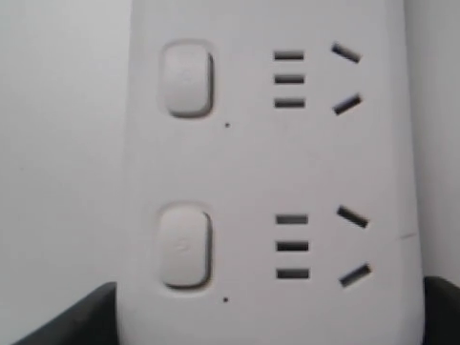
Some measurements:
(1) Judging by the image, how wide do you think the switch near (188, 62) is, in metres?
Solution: 0.013 metres
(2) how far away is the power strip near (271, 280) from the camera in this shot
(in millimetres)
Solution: 106 millimetres
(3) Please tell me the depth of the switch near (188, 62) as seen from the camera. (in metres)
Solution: 0.121 metres
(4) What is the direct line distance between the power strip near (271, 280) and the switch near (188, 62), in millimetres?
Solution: 60 millimetres
